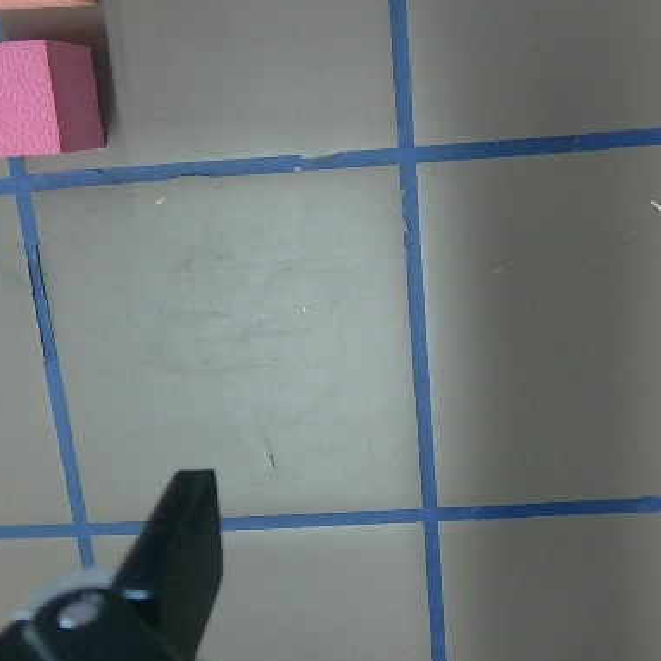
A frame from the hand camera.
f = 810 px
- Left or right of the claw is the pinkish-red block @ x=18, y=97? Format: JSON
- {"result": "left"}
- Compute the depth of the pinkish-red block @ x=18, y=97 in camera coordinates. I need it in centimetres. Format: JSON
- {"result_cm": 42.8}
